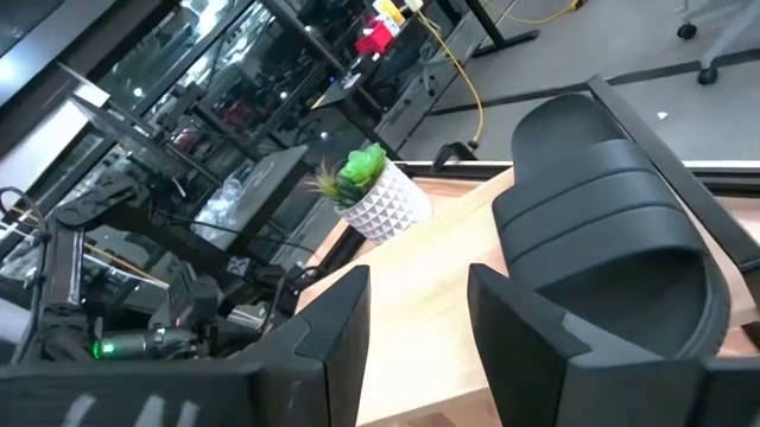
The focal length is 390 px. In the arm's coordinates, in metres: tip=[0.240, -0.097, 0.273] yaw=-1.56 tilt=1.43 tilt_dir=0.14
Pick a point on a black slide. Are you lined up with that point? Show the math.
Black slide: pixel (606, 249)
Spot straight below the gripper: below the image
Offset right in the image ≈ 0.045 m
Offset up in the image ≈ 0.061 m
Image right, in the arm's axes = (cos(yaw), sin(yaw)) = (cos(-1.56), sin(-1.56)) = (0.011, -1.000)
Image up, in the arm's axes = (-sin(yaw), cos(yaw)) = (1.000, 0.011)
Move = offset right × image right + offset up × image up = 0.045 × (0.011, -1.000) + 0.061 × (1.000, 0.011) = (0.061, -0.044) m
Goal = tip + move = (0.240, -0.097) + (0.061, -0.044) = (0.301, -0.141) m
Length of the move = √(0.061² + (-0.044)²) = 0.075 m
Lined up (within 0.02 m)? 0.075 ≥ 0.02, so no
